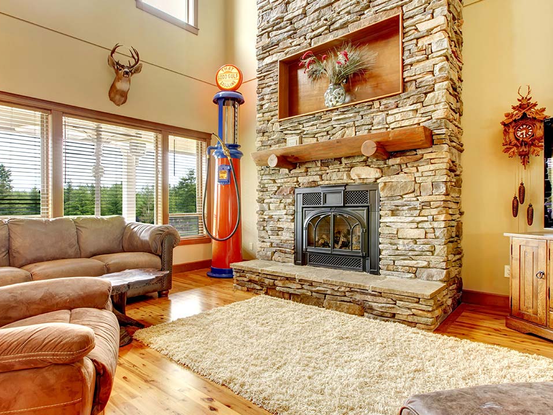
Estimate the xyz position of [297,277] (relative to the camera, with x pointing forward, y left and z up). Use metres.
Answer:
(3.60, -0.21, -0.73)

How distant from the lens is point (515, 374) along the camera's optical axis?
6.83ft

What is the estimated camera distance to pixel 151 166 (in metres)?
4.87

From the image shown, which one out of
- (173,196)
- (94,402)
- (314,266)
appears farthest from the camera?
(173,196)

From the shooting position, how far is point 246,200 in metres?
5.47

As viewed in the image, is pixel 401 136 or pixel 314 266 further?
pixel 314 266

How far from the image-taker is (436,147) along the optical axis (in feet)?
10.8

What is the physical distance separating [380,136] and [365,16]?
58.0 inches

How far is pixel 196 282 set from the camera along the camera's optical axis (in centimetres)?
449

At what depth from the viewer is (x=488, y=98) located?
11.7 ft

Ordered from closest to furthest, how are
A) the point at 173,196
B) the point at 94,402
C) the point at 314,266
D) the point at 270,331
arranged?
the point at 94,402 < the point at 270,331 < the point at 314,266 < the point at 173,196

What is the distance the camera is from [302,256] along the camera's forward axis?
419 centimetres

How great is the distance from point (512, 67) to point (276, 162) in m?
2.46

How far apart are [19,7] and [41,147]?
1.50 metres

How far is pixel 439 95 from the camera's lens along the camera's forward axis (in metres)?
3.29

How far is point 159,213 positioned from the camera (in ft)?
16.2

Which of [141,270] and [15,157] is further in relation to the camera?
[15,157]

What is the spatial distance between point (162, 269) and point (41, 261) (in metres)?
1.19

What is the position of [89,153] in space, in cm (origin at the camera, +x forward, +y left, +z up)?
(421, 238, 68)

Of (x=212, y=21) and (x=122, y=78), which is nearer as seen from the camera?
(x=122, y=78)

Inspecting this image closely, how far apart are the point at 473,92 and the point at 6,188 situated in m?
4.99

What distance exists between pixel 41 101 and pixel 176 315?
2877mm

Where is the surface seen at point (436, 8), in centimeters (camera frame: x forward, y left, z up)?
(332, -147, 184)
